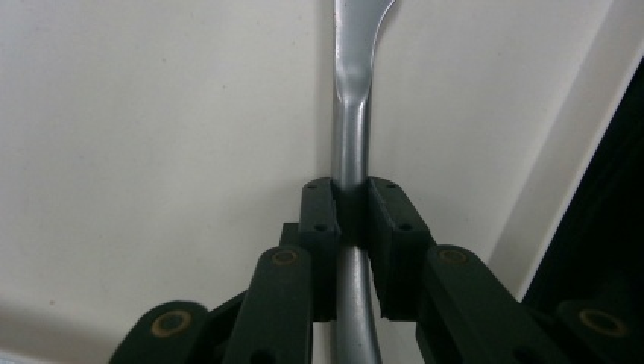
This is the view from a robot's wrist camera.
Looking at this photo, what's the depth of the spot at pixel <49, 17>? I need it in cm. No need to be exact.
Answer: 9 centimetres
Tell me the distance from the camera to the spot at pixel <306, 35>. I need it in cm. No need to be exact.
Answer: 10 centimetres
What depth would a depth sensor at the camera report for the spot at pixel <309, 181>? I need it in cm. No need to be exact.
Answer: 11 centimetres
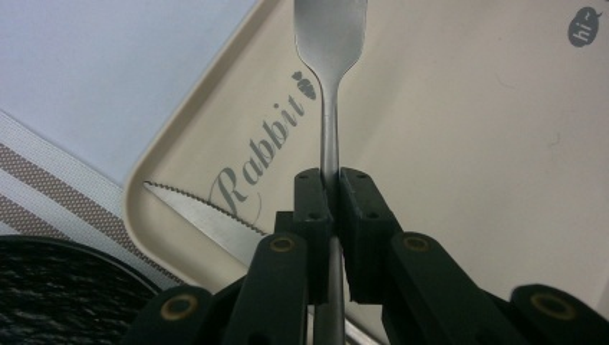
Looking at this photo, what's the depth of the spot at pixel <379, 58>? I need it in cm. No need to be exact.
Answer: 19 centimetres
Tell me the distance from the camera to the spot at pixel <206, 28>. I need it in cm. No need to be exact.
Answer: 19 centimetres
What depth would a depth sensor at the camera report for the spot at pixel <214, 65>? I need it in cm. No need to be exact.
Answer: 18 centimetres
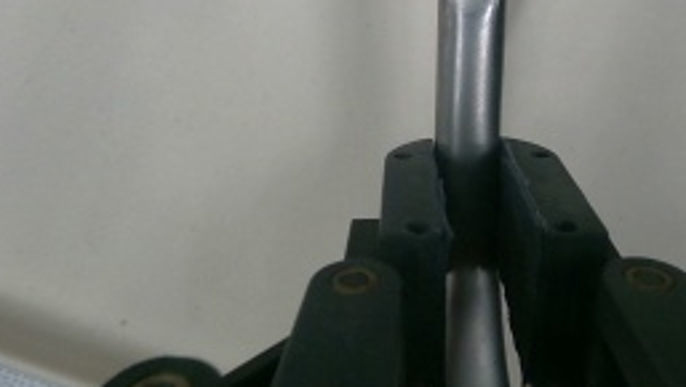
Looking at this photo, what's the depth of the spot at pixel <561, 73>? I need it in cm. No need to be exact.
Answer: 13 centimetres
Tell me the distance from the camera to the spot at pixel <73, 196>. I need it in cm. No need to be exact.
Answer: 14 centimetres
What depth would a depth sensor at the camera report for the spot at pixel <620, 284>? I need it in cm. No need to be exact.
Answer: 7 centimetres
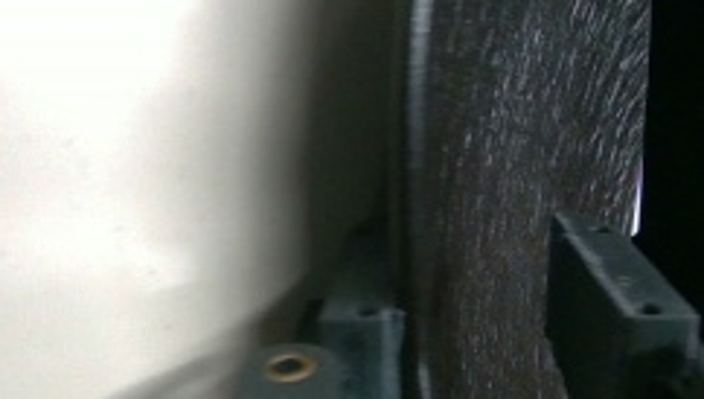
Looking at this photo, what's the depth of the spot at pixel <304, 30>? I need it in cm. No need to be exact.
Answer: 9 centimetres
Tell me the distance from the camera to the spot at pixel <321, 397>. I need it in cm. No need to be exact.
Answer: 6 centimetres
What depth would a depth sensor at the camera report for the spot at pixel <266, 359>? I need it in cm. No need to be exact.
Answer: 7 centimetres
